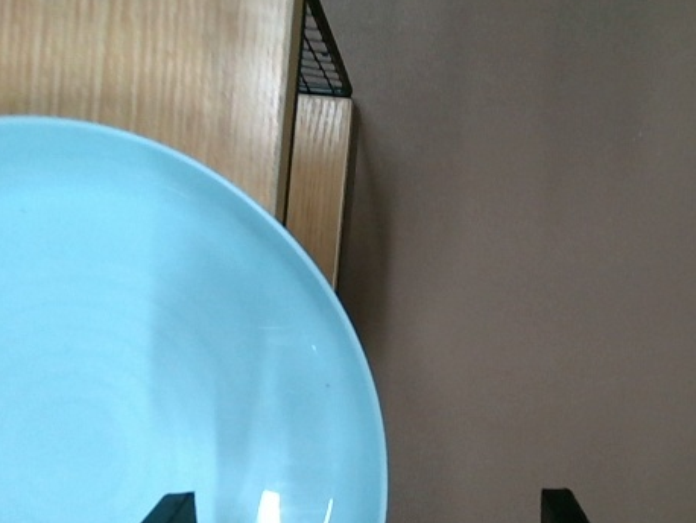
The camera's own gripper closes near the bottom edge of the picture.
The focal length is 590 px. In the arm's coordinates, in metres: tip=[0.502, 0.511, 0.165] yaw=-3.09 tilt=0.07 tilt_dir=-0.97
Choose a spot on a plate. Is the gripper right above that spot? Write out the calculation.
Plate: at (101, 376)
Spot straight below the gripper: (369, 500)
Error right in the image ≈ -0.075 m
Error up in the image ≈ 0.036 m
Image right, in the arm's axes = (cos(yaw), sin(yaw)) = (cos(-3.09), sin(-3.09)) = (-0.999, -0.052)
Image up, in the arm's axes = (-sin(yaw), cos(yaw)) = (0.052, -0.999)
Move = error right * image right + error up * image up = -0.075 * (-0.999, -0.052) + 0.036 * (0.052, -0.999) = (0.077, -0.032) m
Target = tip + move = (0.502, 0.511) + (0.077, -0.032) = (0.579, 0.479) m
Length of the move = sqrt(0.077^2 + (-0.032)^2) = 0.083 m
Lined up (within 0.02 m)? 0.083 >= 0.02, so no
